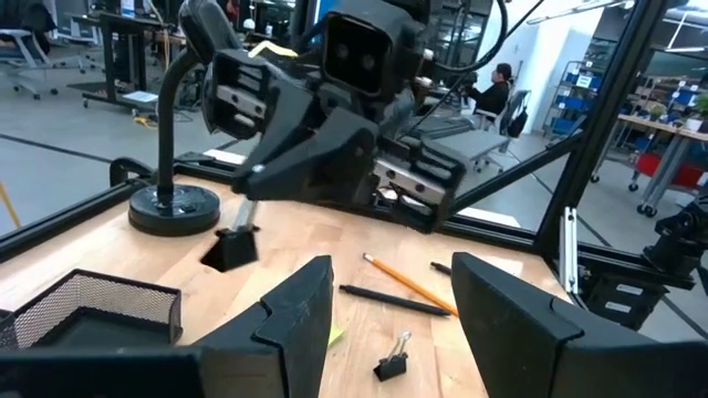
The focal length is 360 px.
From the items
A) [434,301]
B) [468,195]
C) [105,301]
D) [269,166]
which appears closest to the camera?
[269,166]

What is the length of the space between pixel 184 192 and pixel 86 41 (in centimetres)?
554.9

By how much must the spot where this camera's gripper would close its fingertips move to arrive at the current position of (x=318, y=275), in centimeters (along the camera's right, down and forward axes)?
(-2.0, -0.1, -2.1)

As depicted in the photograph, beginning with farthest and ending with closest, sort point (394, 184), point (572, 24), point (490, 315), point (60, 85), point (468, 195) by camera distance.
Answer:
1. point (572, 24)
2. point (60, 85)
3. point (468, 195)
4. point (394, 184)
5. point (490, 315)

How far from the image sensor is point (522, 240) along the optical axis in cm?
68.9

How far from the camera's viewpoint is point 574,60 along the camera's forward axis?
15.336ft

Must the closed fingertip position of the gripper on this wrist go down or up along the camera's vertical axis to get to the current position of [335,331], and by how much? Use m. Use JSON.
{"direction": "down", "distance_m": 0.123}

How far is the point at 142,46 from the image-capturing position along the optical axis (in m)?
3.844

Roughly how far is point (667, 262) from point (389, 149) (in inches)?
28.63

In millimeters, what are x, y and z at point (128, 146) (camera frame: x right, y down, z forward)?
(-1960, -484, 3054)

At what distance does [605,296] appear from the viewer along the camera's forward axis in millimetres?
679

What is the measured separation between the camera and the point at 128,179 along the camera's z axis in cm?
60.5

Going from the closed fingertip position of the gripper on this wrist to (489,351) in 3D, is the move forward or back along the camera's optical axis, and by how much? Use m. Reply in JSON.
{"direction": "back", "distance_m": 0.028}

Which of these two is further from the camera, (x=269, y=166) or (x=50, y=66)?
(x=50, y=66)

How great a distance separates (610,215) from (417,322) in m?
4.055

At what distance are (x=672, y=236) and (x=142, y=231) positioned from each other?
89.9 cm

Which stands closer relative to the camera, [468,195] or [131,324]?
[131,324]

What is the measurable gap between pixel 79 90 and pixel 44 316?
4.912m

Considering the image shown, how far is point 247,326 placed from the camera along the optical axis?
6.4cm

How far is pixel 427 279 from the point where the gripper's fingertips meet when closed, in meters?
0.442

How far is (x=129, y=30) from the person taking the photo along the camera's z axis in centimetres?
369.8

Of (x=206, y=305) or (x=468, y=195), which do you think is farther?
(x=468, y=195)

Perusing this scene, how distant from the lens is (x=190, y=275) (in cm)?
43.6

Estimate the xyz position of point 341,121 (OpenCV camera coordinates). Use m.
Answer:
(-0.009, -0.048, 0.209)

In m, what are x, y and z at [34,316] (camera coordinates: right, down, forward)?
(-0.268, 0.095, 0.295)

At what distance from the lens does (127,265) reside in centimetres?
43.1

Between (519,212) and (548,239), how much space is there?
271.4 cm
